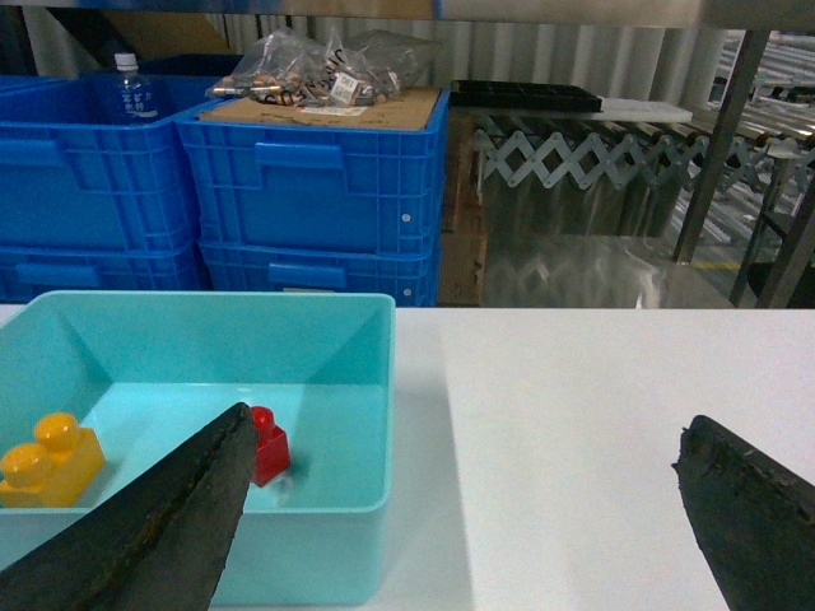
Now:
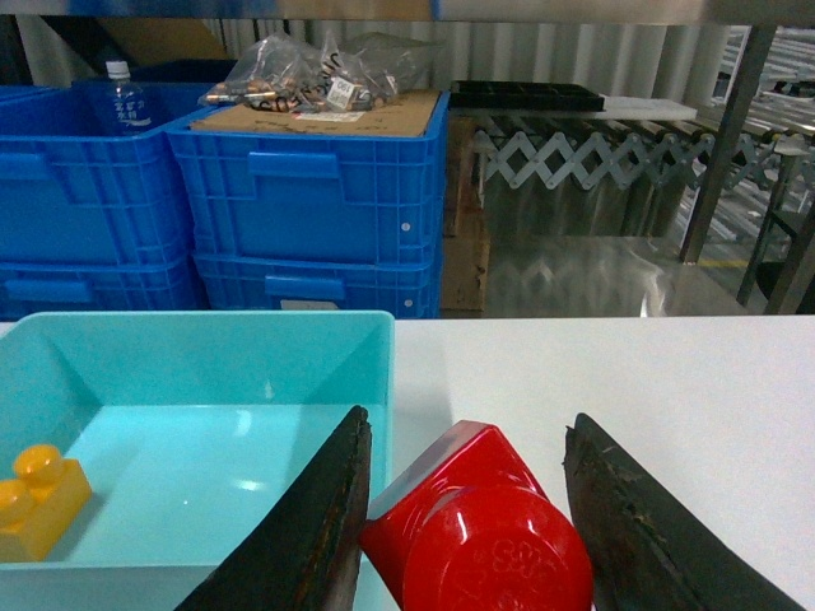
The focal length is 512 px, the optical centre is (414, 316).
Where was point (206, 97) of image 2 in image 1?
[213, 90]
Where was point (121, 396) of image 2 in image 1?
[131, 373]
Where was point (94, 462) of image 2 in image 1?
[106, 434]
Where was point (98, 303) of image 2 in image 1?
[105, 288]
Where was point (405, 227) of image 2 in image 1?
[405, 217]
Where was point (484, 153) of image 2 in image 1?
[483, 151]
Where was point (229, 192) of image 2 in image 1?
[236, 182]
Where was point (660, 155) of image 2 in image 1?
[656, 157]
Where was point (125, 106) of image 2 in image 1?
[132, 97]
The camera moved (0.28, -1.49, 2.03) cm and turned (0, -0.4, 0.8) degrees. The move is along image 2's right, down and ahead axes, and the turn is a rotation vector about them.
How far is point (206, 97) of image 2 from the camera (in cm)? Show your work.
Same point in image 1: (213, 90)
Lens distortion: small
Without the rotation = (213, 90) rotated by (0, 0.4, -0.8) degrees = (214, 93)
Parallax in x = 214 - 206 = 8 px, too small to triangulate
Depth ≈ 75.8 cm
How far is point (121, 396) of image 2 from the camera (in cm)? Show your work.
Same point in image 1: (131, 373)
Lens distortion: small
Without the rotation = (131, 373) rotated by (0, 0.4, -0.8) degrees = (136, 377)
Parallax in y = 377 - 396 = -19 px
Pixels from centre = 377 - 316 = 61 px
Depth = (focal length * move down - pixels from centre * move ahead) / parallax = (512 * (-1.49) - 61 * 2.03) / (-19) = (-762.88 - 123.83) / (-19) = -886.71 / (-19) = 46.7 cm
